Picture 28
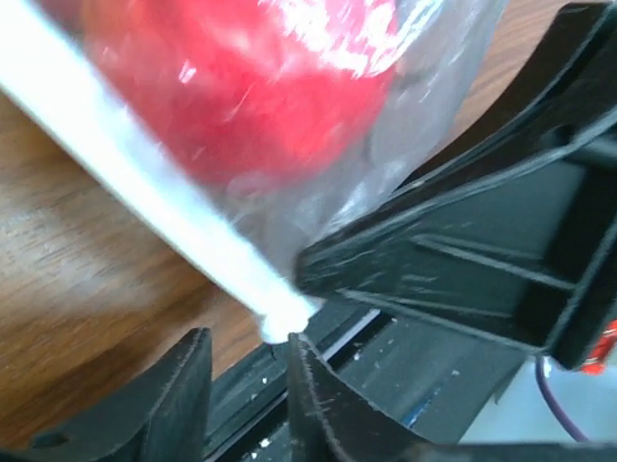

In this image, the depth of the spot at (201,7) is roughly 10.5cm.
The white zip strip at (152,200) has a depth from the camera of 12.1cm.
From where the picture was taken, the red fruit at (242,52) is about 11.0cm away.
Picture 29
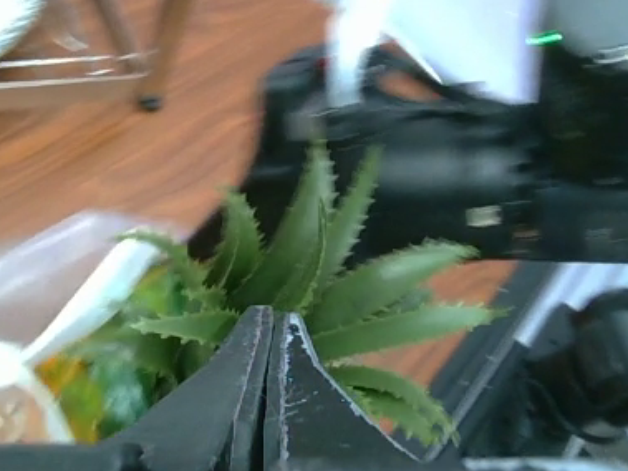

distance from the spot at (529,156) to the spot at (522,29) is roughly 55.3cm
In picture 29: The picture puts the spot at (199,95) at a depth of 55.8cm.
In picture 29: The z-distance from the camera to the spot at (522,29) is 69.2cm.
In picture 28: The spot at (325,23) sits 11.7cm from the camera.
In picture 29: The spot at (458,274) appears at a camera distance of 57.5cm.
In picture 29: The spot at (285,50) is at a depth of 63.4cm.
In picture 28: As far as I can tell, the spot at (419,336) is 28.1cm from the camera.
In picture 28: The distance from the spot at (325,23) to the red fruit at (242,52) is 2.1cm.
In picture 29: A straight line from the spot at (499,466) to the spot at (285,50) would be 63.2cm long.
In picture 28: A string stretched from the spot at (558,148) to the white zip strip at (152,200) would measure 10.5cm.
